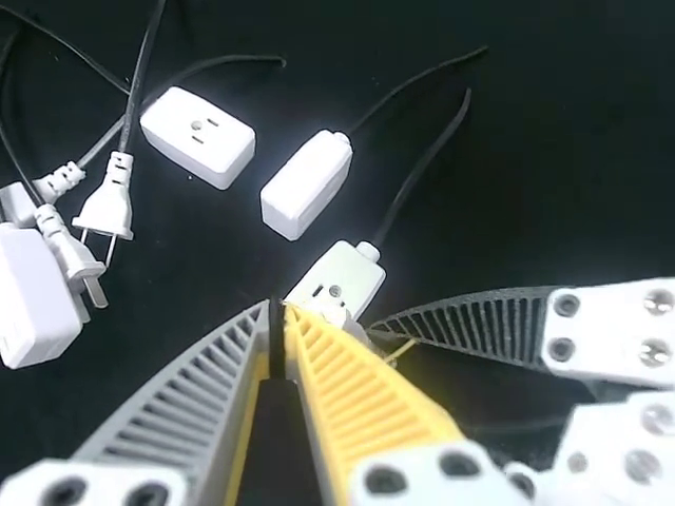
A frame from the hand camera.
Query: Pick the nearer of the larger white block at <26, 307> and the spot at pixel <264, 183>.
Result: larger white block at <26, 307>
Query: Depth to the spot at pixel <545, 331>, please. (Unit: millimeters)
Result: 117
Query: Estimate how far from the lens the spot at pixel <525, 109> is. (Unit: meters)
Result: 0.283
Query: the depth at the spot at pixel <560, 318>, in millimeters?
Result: 115
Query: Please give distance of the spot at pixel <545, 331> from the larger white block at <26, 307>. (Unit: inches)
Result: 6.8
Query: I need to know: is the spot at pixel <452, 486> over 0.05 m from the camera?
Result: Yes
